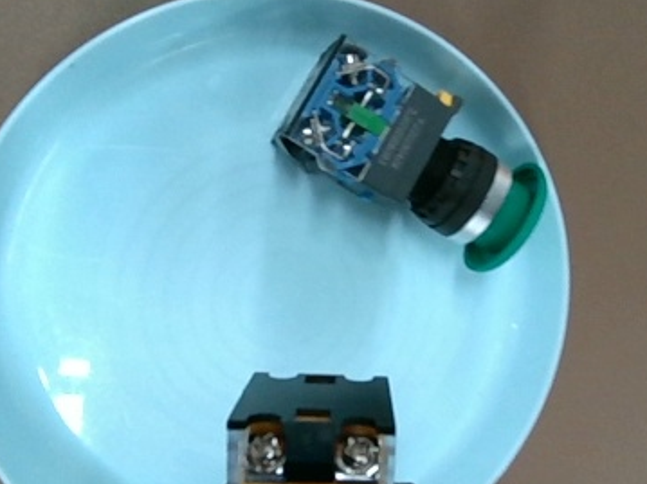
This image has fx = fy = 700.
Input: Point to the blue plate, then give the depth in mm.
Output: 121,272, 211 millimeters
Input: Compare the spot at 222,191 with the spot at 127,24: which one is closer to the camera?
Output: the spot at 127,24
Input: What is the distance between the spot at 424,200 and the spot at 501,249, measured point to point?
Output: 27 millimeters
